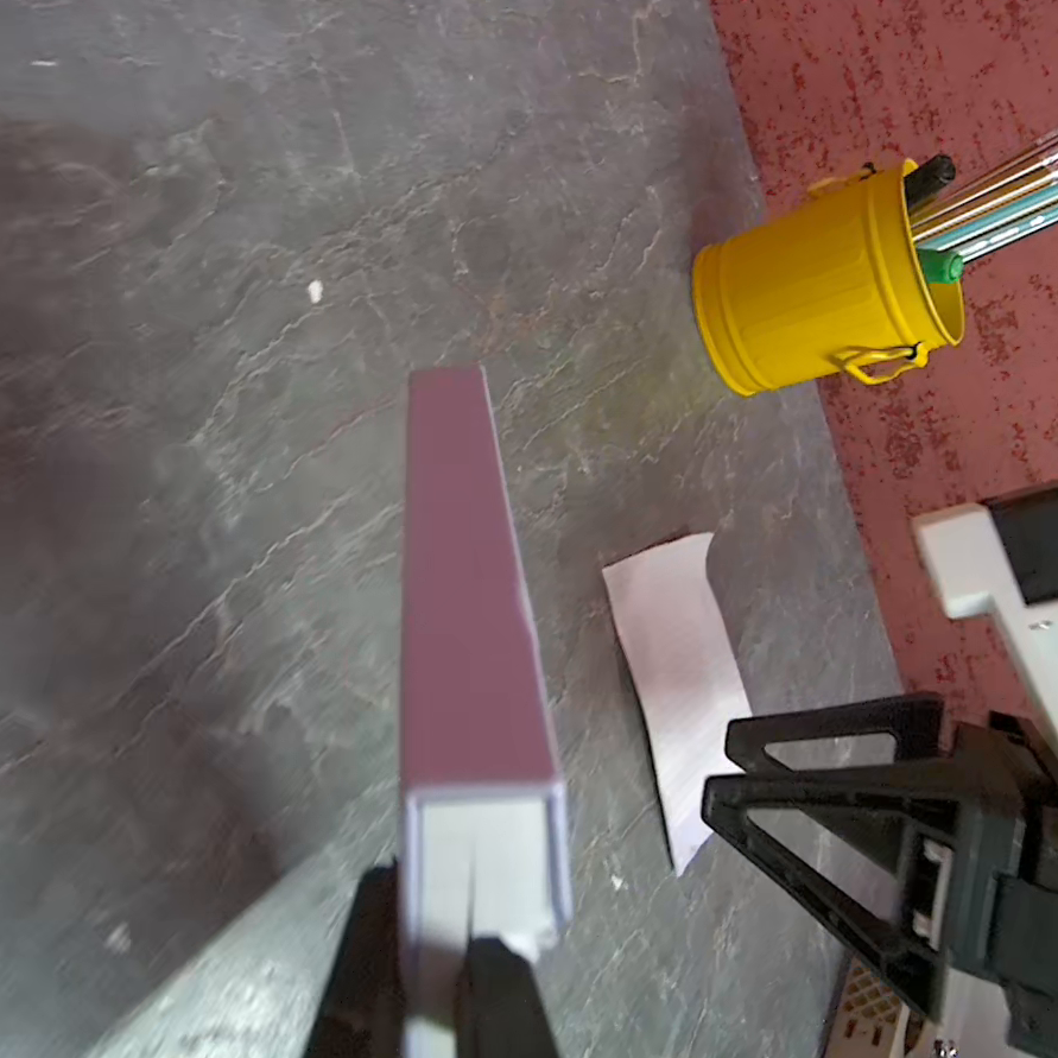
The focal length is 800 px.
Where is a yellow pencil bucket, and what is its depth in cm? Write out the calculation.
Pixel: (817, 298)
Opposite edges: (792, 211), (856, 379)
Size in the image = sqrt((856 - 792)**2 + (379 - 211)**2) = 180 px
Physical size ~ 9.3 cm
Distance from the camera = focal length * physical size / size in the image = 800 * 9.3 / 180 = 41.3 cm
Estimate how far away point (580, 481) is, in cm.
35.9
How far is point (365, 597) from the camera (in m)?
0.261
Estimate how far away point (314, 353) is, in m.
0.266
